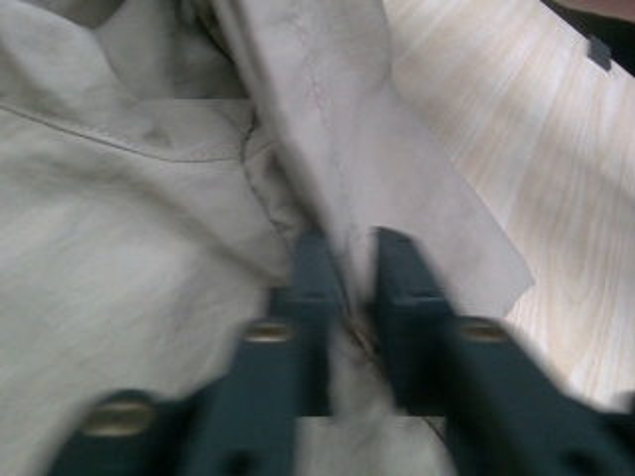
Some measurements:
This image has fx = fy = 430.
For this image, determine the depth of point (497, 54). [millimeters] Answer in JSON. -> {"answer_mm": 275}
Verify: point (538, 135) has smaller depth from the camera than point (604, 116). Answer in JSON. -> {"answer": true}
Let me know the depth of point (491, 110). [millimeters] Answer in JSON. -> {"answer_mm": 233}
